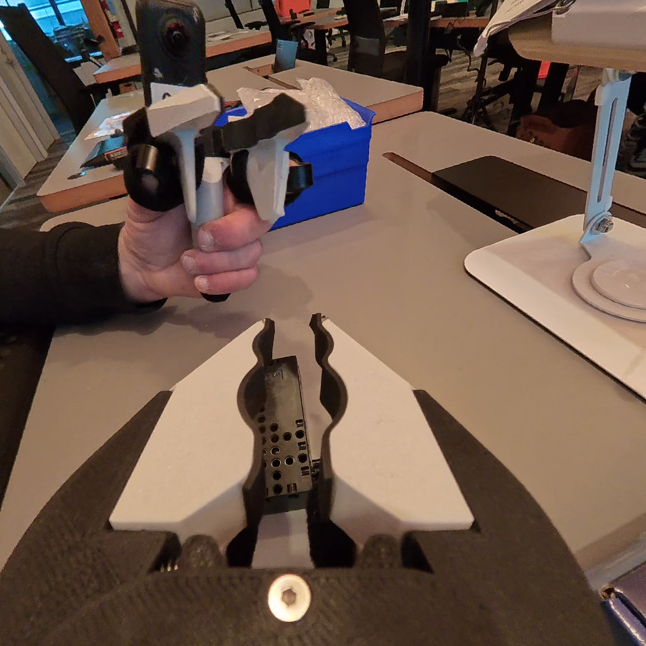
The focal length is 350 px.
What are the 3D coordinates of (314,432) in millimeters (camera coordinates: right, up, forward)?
(-7, -78, 239)

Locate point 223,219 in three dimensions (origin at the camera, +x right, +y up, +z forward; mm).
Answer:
(-71, 70, 247)

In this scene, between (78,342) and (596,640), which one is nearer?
(596,640)

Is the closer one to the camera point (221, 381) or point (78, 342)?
point (221, 381)

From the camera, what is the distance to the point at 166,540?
2.15 inches

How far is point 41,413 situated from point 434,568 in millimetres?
343

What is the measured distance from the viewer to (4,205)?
314.9 centimetres

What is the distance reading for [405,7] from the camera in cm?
269.2

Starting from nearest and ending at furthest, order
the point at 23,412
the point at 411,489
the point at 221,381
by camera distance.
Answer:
1. the point at 411,489
2. the point at 221,381
3. the point at 23,412

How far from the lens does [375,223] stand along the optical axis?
1.478ft

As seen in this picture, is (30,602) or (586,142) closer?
(30,602)

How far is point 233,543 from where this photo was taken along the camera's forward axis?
18.7cm

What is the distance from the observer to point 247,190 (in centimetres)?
25.1

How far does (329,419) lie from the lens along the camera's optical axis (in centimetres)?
24.6

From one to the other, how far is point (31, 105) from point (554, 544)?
638.2 centimetres

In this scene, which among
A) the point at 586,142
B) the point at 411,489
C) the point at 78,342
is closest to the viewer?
the point at 411,489

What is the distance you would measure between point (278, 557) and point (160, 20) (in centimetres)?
34.7

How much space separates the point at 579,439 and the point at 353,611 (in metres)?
0.23

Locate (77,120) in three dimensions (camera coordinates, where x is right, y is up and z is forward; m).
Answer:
(-1.155, 0.930, 1.642)

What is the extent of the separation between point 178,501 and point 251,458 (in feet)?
0.05

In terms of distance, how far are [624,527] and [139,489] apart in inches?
9.20

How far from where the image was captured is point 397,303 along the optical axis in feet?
1.09

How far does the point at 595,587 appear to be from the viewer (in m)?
0.13
